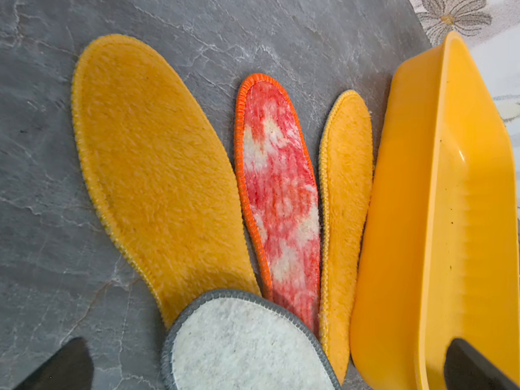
The forward distance from the fingertips along the tool axis to the red-orange speckled insole seen at (278, 187) is 0.145 metres.
With respect to the gripper tips, the lateral displacement of the red-orange speckled insole seen at (278, 187) is 0.005 metres right.
The fingertips would draw level with the felt insole seen at (158, 174) after a forward move of 0.096 metres.
The gap from the gripper tips to the fuzzy orange-yellow insole seen at (346, 140) is around 0.232 metres.
